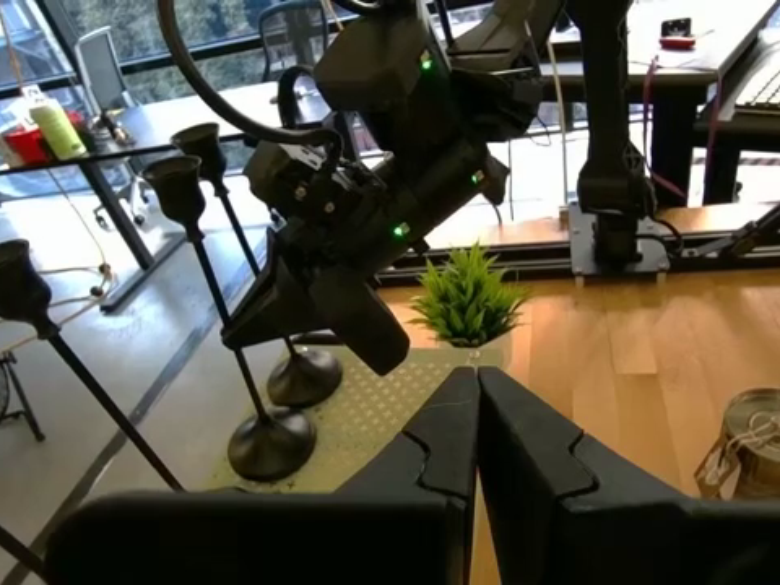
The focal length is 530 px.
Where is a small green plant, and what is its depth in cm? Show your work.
Location: (468, 307)
Edge pixels: (421, 276), (517, 316)
Size in the image = sqrt((517 - 421)^2 + (316 - 276)^2) = 104 px
Physical size: about 11.2 cm
Depth = focal length * physical size / size in the image = 530 * 11.2 / 104 = 57.1 cm
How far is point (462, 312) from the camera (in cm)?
55.3
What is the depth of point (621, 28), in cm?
53.7
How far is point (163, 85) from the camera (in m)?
3.781
